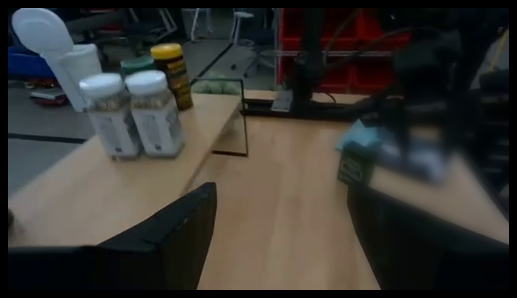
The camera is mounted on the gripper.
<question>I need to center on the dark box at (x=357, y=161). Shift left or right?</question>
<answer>Right.</answer>
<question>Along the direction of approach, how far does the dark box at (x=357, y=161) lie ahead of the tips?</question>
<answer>The dark box at (x=357, y=161): 12.6 inches.</answer>
